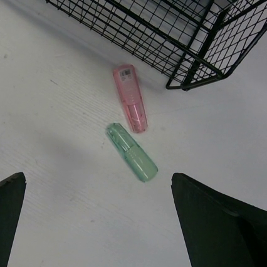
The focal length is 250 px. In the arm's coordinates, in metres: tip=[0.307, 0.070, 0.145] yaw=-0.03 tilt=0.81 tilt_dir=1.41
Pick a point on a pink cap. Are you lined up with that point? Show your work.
Pink cap: at (130, 99)
Spot straight below the gripper: (81, 154)
Offset right in the image ~ 0.060 m
Offset up in the image ~ 0.067 m
Image right, in the arm's axes = (cos(yaw), sin(yaw)) = (cos(-0.03), sin(-0.03)) = (1.000, -0.030)
Image up, in the arm's axes = (-sin(yaw), cos(yaw)) = (0.030, 1.000)
Move = offset right * image right + offset up * image up = 0.060 * (1.000, -0.030) + 0.067 * (0.030, 1.000) = (0.062, 0.065) m
Goal = tip + move = (0.307, 0.070) + (0.062, 0.065) = (0.369, 0.135) m
Distance to move = sqrt(0.062**2 + 0.065**2) = 0.090 m
Lined up (within 0.02 m)? 0.090 >= 0.02, so no
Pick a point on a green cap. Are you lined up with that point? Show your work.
Green cap: at (132, 153)
Spot straight below the gripper: (81, 154)
Offset right in the image ~ 0.063 m
Offset up in the image ~ 0.001 m
Image right, in the arm's axes = (cos(yaw), sin(yaw)) = (cos(-0.03), sin(-0.03)) = (1.000, -0.030)
Image up, in the arm's axes = (-sin(yaw), cos(yaw)) = (0.030, 1.000)
Move = offset right * image right + offset up * image up = 0.063 * (1.000, -0.030) + 0.001 * (0.030, 1.000) = (0.063, -0.001) m
Goal = tip + move = (0.307, 0.070) + (0.063, -0.001) = (0.370, 0.069) m
Distance to move = sqrt(0.063**2 + (-0.001)**2) = 0.063 m
Lined up (within 0.02 m)? 0.063 >= 0.02, so no
